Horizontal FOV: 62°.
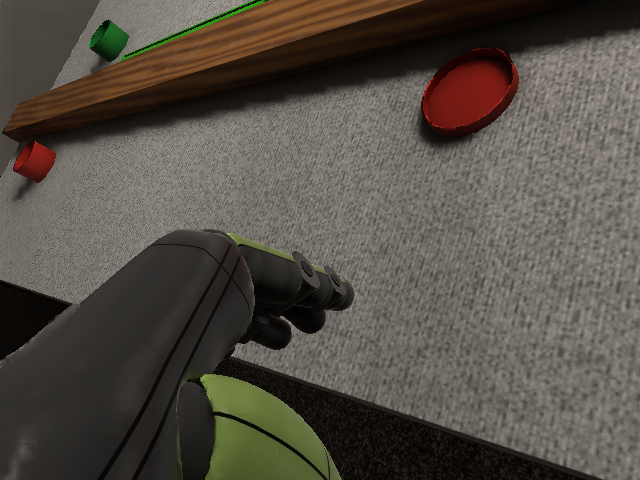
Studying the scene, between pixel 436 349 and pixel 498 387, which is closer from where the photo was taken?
pixel 498 387

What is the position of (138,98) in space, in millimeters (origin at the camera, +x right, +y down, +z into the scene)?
(-392, -306, 1139)

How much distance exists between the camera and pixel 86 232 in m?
1.103

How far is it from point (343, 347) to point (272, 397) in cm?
45.0

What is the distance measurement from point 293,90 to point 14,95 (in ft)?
6.251

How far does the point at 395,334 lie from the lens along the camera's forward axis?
0.515m

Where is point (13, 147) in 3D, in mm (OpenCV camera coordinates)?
(-1295, -391, 2229)

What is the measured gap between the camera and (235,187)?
81.4cm

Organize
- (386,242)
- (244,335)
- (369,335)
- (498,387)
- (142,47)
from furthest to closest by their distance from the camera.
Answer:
(142,47), (386,242), (369,335), (498,387), (244,335)

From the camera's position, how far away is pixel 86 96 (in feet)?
4.335

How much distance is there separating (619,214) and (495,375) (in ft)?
0.544

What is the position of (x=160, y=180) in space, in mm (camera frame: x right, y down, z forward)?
(-299, -112, 989)

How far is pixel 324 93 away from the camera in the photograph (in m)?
0.773

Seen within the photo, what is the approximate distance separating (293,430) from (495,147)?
1.606 ft

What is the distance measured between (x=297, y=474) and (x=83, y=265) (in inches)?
41.32

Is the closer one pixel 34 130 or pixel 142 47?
pixel 142 47

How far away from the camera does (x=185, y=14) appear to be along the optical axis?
130.5 centimetres

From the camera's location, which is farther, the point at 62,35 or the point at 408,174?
the point at 62,35

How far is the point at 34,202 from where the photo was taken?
4.633 feet

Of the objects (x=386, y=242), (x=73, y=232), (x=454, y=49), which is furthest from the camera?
(x=73, y=232)

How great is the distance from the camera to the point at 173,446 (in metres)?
0.084

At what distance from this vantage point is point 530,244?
0.467 metres

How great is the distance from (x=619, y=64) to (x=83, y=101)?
1215 millimetres
